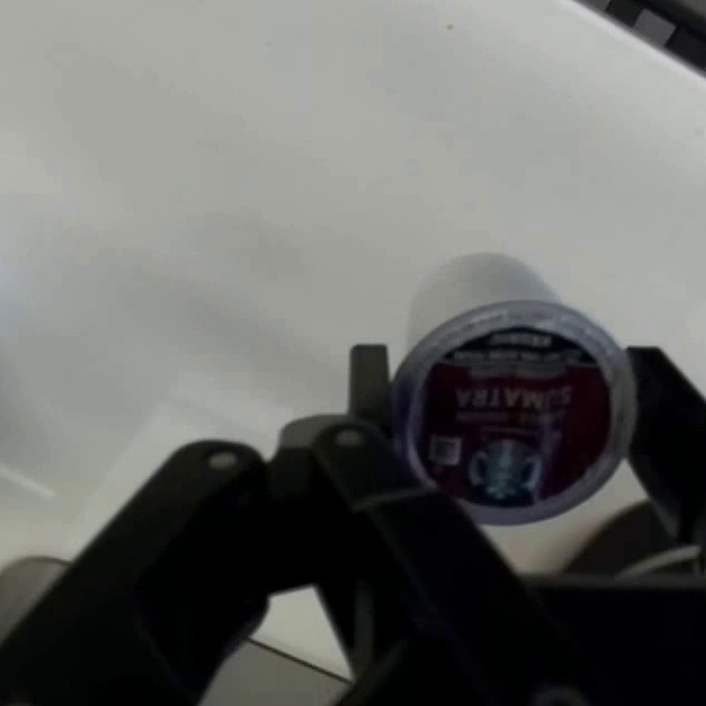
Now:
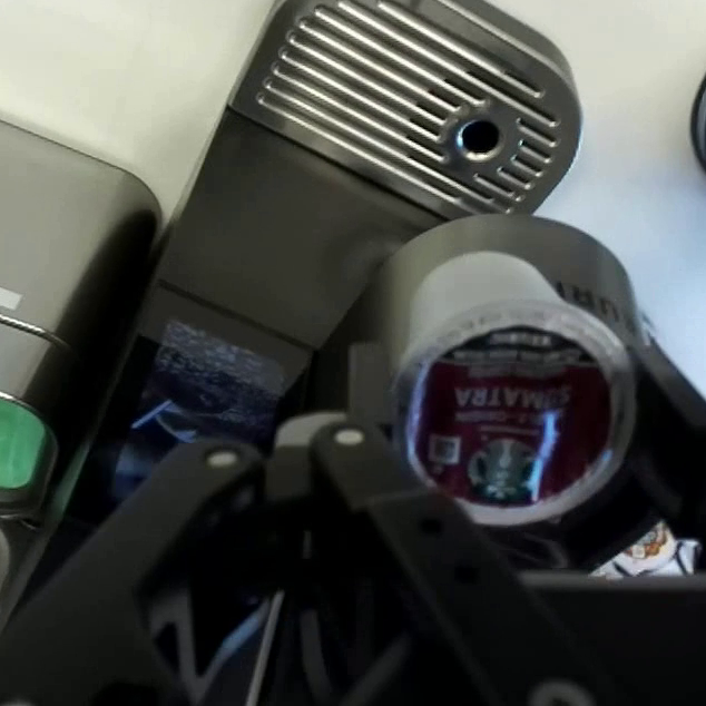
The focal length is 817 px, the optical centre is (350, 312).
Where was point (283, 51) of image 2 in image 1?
hidden
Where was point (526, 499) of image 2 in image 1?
moved
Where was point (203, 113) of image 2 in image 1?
hidden
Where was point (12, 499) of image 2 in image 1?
out of view
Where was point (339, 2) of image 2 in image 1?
hidden
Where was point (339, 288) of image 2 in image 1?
out of view
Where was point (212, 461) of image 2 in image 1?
on the gripper
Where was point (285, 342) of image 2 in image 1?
out of view
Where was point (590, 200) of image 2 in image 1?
out of view
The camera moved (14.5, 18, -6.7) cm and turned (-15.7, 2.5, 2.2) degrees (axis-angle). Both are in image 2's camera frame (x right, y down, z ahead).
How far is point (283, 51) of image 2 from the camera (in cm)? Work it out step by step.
Same point in image 1: hidden, so can't triangulate
Estimated depth ~ 46.6 cm
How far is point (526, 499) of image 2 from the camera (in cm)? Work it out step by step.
Same point in image 1: it moved, so can't triangulate
Estimated depth ~ 16.5 cm
